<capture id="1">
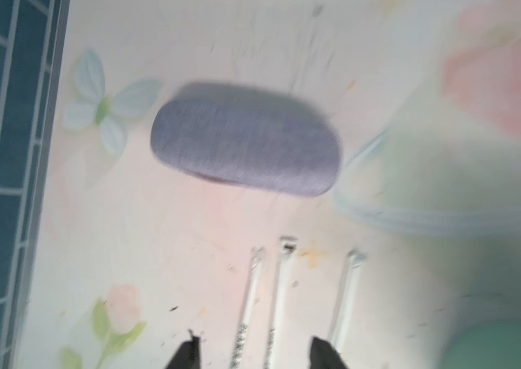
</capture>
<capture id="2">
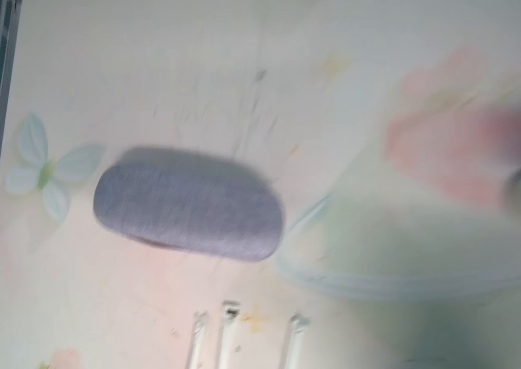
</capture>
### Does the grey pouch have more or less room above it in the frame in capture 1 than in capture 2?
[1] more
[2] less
2

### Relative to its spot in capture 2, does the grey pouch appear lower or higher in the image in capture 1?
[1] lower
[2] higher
2

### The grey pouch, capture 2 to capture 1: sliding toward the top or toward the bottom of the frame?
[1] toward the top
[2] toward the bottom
1

